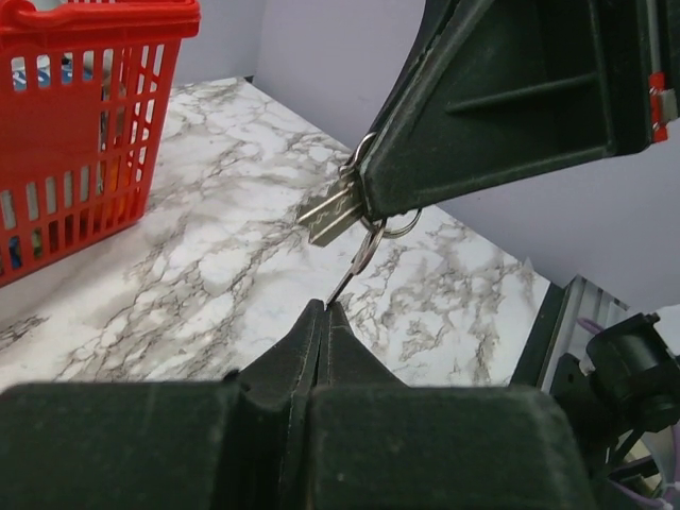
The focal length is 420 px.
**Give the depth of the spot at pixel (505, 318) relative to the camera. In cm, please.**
56.3

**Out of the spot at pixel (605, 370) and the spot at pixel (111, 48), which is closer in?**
spot at pixel (111, 48)

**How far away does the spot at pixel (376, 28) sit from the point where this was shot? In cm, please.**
69.3

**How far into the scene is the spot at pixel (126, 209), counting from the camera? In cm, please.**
43.3

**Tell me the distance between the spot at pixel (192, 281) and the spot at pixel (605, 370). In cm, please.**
42.2

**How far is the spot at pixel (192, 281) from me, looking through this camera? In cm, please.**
44.2

